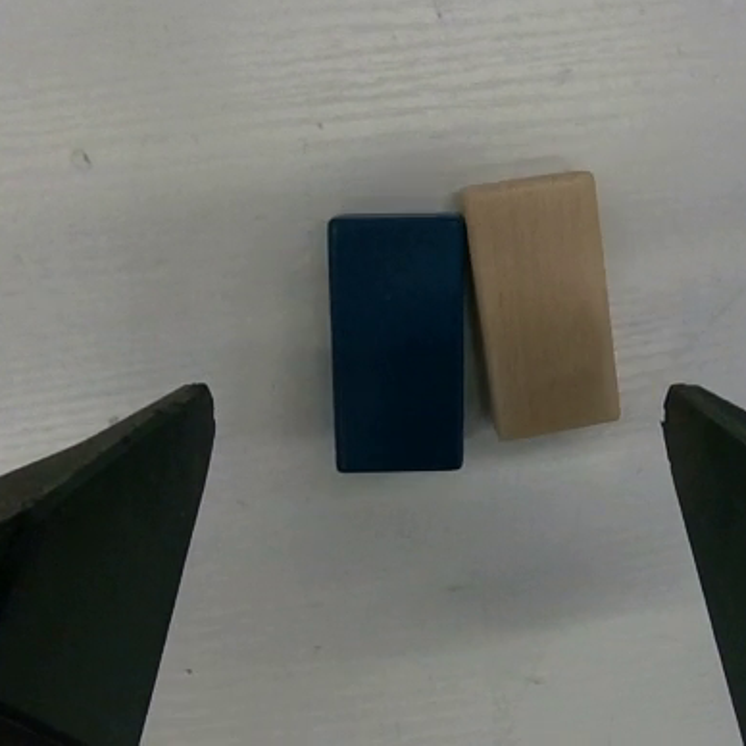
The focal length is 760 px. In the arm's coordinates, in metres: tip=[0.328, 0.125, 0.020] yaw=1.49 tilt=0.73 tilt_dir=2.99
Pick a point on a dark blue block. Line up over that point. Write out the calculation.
Dark blue block: at (395, 266)
Where the gripper would land: (440, 363)
Offset right in the picture: about -0.010 m
Offset up in the picture: about 0.021 m
Picture right, in the arm's axes = (cos(yaw), sin(yaw)) = (cos(1.49), sin(1.49)) = (0.081, 0.997)
Picture up, in the arm's axes = (-sin(yaw), cos(yaw)) = (-0.997, 0.081)
Move = offset right * picture right + offset up * picture up = -0.010 * (0.081, 0.997) + 0.021 * (-0.997, 0.081) = (-0.022, -0.008) m
New position = tip + move = (0.328, 0.125) + (-0.022, -0.008) = (0.306, 0.117) m
Distance to move = sqrt((-0.022)^2 + (-0.008)^2) = 0.023 m
Lined up to begin with (within 0.02 m)? 0.023 >= 0.02, so no
